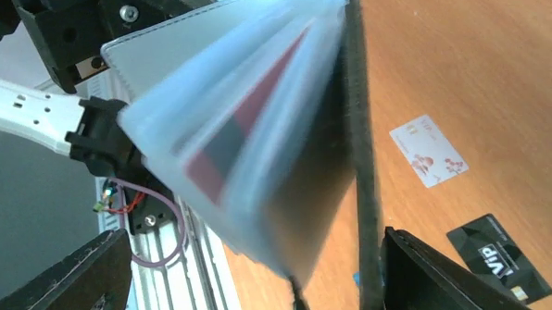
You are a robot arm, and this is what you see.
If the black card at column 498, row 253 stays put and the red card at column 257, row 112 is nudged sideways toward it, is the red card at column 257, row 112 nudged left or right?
Right.
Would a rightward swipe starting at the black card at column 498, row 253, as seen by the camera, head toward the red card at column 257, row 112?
No.
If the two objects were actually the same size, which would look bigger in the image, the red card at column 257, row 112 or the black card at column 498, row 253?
The red card.
